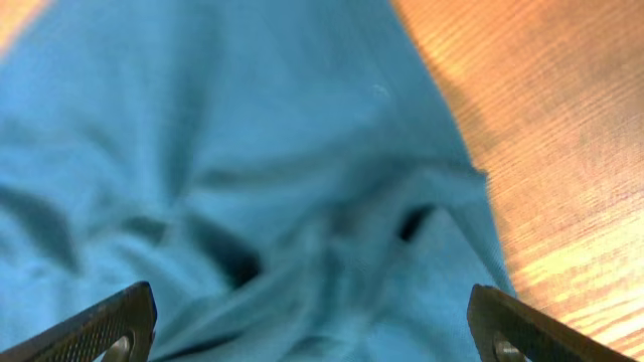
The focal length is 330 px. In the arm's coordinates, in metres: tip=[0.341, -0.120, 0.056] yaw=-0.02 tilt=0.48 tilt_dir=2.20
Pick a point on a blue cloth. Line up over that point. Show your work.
Blue cloth: at (235, 167)
Spot straight below the gripper: (363, 243)
Offset right in the picture ≈ -0.074 m
Offset up in the picture ≈ 0.038 m
Picture right, in the arm's axes = (cos(yaw), sin(yaw)) = (cos(-0.02), sin(-0.02)) = (1.000, -0.020)
Picture up, in the arm's axes = (-sin(yaw), cos(yaw)) = (0.020, 1.000)
Move = offset right × picture right + offset up × picture up = -0.074 × (1.000, -0.020) + 0.038 × (0.020, 1.000) = (-0.073, 0.039) m
New position = tip + move = (0.341, -0.120) + (-0.073, 0.039) = (0.268, -0.081) m
Distance to move = √((-0.073)² + 0.039²) = 0.083 m
Already lined up (within 0.02 m)? 0.083 ≥ 0.02, so no
